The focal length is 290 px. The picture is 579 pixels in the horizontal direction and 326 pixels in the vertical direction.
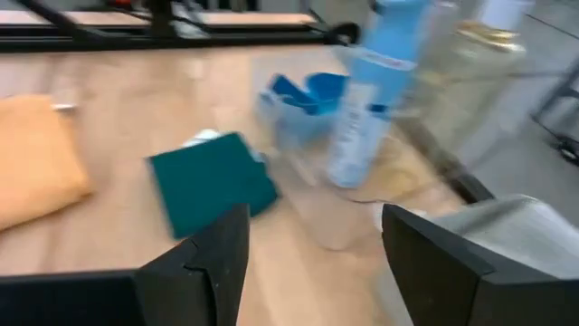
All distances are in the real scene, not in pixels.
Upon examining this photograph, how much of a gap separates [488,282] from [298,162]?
35.8cm

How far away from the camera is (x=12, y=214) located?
0.287 metres

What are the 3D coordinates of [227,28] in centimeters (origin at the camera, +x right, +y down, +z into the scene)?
(-14.4, -30.9, 66.0)

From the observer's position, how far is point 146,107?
1.506 feet

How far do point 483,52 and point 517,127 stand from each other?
2244mm

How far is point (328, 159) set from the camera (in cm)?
38.2

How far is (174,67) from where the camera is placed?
548 millimetres

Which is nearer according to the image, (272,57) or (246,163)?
(246,163)

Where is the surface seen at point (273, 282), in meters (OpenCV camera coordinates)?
(-0.017, 0.117, 0.294)

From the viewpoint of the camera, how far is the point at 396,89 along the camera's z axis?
0.281 meters

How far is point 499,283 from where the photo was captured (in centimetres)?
5.4

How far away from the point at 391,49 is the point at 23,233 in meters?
0.402

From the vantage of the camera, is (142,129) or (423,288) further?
(142,129)

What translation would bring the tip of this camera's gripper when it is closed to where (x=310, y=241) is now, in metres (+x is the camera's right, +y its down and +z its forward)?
(0.012, 0.067, 0.221)

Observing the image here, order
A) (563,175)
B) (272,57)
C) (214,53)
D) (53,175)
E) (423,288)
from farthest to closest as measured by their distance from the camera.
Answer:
(563,175), (214,53), (272,57), (53,175), (423,288)

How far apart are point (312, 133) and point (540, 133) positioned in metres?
2.280

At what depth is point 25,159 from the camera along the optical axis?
0.320m

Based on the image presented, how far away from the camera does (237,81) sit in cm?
54.0

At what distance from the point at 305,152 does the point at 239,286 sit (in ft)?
1.134

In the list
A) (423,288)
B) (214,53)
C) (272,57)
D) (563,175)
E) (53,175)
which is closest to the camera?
(423,288)

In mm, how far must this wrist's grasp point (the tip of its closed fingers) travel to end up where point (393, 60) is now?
207

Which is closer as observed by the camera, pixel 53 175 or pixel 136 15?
pixel 53 175

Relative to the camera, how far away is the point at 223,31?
658mm

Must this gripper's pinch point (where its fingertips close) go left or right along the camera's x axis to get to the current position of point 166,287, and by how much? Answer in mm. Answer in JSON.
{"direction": "left", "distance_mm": 30}

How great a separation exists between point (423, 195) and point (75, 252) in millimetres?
412

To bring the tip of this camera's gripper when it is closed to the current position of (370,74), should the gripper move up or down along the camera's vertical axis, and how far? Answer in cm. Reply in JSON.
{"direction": "up", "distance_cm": 10.4}

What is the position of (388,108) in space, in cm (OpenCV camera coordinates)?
(9.9, -5.8, 29.9)
